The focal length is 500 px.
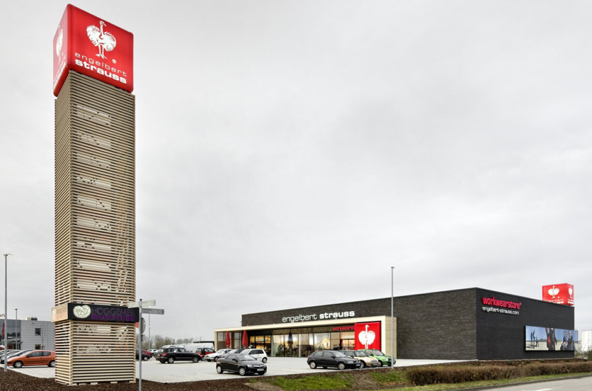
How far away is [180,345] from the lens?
5206 centimetres

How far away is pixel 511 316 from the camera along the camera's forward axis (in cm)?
5288

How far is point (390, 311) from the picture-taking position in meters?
54.5

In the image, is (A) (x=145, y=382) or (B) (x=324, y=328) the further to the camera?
(B) (x=324, y=328)

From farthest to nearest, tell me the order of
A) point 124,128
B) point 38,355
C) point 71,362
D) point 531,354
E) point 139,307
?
point 531,354 → point 38,355 → point 124,128 → point 71,362 → point 139,307

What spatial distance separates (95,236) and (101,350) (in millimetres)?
5473

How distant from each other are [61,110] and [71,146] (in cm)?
272

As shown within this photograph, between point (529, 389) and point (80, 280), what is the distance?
2226cm

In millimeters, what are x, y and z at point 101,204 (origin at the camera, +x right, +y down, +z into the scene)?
(-9797, 442, 25172)

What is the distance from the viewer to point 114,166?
84.9ft

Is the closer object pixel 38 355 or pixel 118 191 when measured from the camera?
pixel 118 191

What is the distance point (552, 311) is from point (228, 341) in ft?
144

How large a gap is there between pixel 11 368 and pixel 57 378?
18.7m

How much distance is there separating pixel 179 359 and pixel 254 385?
24.1 metres

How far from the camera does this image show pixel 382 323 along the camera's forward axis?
169 ft

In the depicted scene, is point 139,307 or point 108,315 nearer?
point 139,307

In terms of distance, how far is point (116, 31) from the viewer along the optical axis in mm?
27250

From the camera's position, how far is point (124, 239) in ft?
84.3

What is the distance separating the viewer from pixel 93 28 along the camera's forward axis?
2627 cm

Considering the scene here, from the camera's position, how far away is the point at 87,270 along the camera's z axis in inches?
944

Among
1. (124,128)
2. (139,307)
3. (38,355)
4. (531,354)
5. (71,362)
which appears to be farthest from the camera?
(531,354)

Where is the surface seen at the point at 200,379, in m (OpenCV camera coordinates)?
(-5.14, 9.92, 26.95)

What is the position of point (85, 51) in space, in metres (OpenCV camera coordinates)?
(-10.77, -7.37, 25.56)
